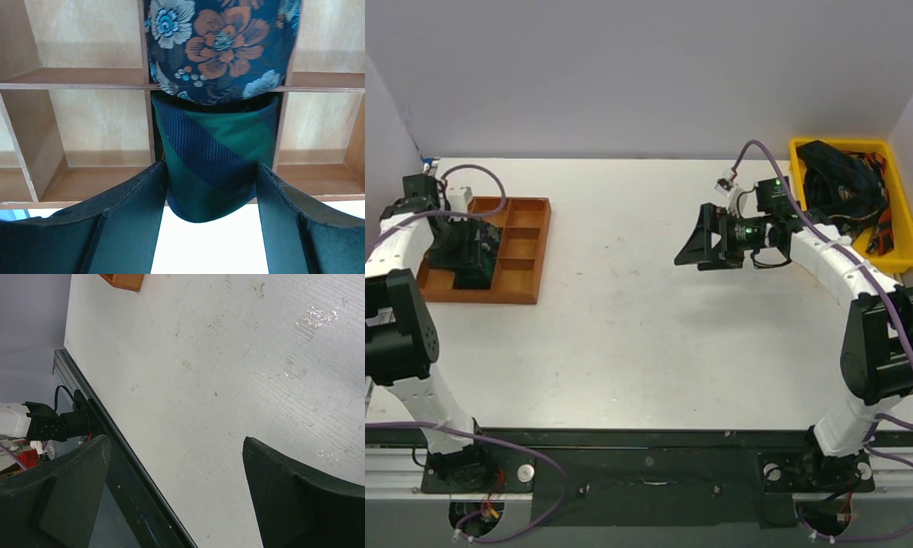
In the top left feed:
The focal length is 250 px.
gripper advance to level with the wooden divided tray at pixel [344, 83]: 5.2 centimeters
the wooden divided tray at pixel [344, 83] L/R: Right
